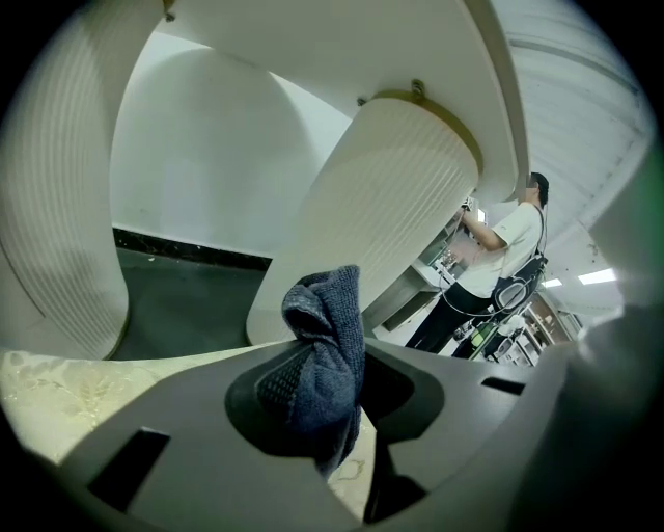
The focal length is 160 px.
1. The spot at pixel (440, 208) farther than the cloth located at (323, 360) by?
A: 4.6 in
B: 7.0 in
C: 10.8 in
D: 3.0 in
A
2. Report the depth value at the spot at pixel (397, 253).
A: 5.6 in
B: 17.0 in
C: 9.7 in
C
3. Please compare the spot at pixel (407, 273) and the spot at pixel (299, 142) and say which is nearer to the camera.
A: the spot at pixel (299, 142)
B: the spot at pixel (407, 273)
A
